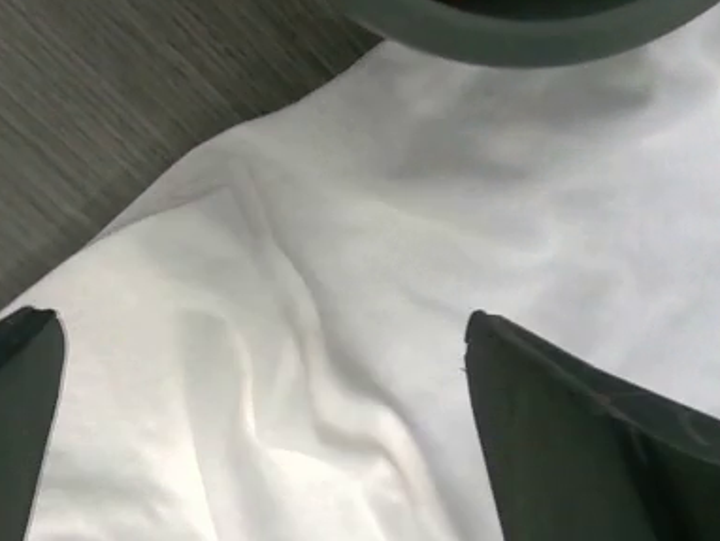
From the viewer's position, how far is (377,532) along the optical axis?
0.795ft

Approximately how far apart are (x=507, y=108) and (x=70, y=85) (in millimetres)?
116

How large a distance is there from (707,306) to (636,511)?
17.0 centimetres

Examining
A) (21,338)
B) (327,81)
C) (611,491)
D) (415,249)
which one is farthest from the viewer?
(415,249)

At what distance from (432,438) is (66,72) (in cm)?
15.1

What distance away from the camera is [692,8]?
143 millimetres

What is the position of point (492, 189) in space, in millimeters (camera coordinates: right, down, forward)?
(37, -23, 212)

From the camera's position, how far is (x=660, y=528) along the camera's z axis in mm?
82

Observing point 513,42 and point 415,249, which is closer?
point 513,42

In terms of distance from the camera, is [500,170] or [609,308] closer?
[500,170]

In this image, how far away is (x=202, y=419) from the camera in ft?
0.711

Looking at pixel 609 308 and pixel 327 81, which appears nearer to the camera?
pixel 327 81

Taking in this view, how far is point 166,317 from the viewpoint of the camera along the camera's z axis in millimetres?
204

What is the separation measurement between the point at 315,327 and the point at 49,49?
0.104m

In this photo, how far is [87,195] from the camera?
189mm

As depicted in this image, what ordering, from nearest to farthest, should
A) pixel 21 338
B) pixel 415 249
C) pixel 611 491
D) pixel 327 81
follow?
pixel 611 491
pixel 21 338
pixel 327 81
pixel 415 249

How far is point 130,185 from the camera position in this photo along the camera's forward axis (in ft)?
0.625

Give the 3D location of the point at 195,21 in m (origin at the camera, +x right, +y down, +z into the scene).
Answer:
(-0.041, -0.063, 0.181)

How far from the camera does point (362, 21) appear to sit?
134mm

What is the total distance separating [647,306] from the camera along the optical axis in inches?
9.22

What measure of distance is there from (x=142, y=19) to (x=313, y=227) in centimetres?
7.1

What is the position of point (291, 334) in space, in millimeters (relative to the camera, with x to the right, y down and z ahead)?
(-20, 18, 214)

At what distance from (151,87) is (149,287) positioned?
0.055 m
